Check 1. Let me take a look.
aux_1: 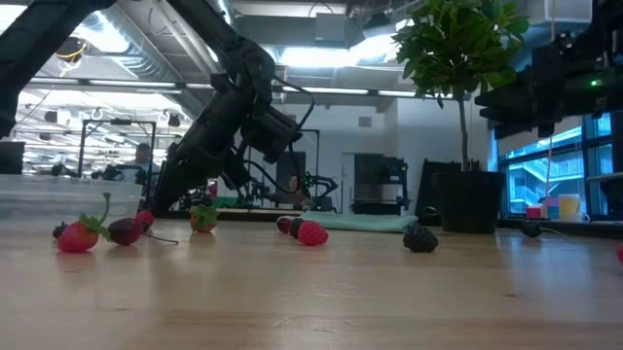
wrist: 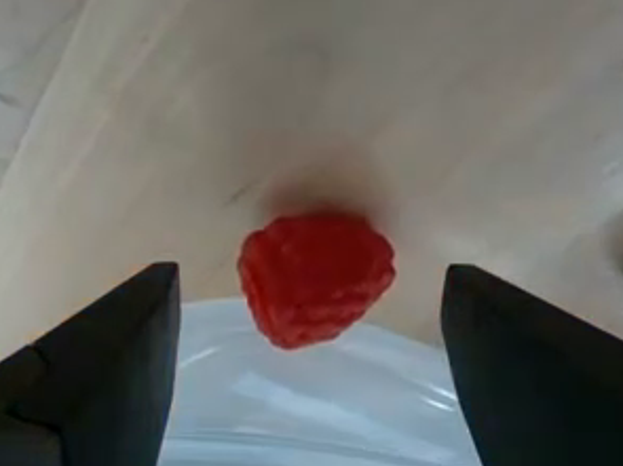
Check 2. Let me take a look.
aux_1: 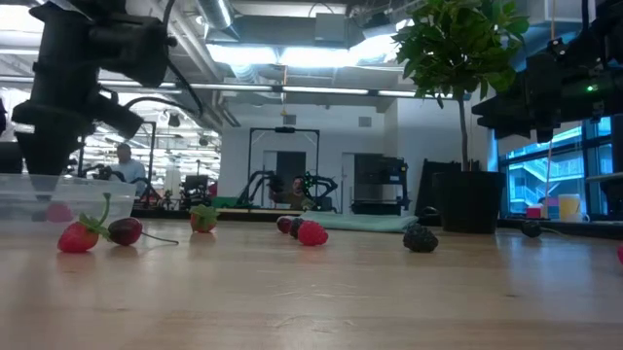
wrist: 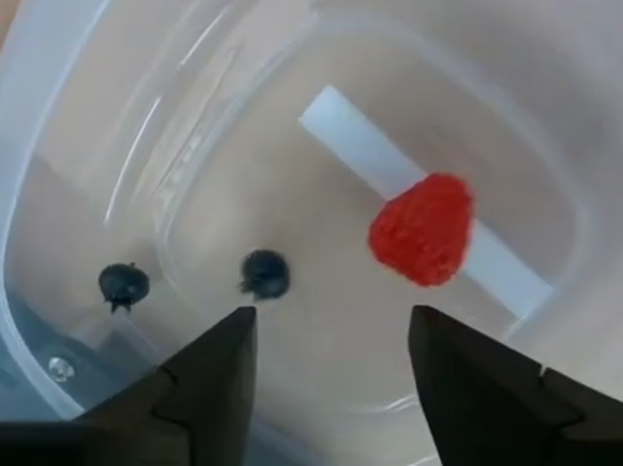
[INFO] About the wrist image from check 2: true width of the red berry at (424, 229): 0.9 inches.
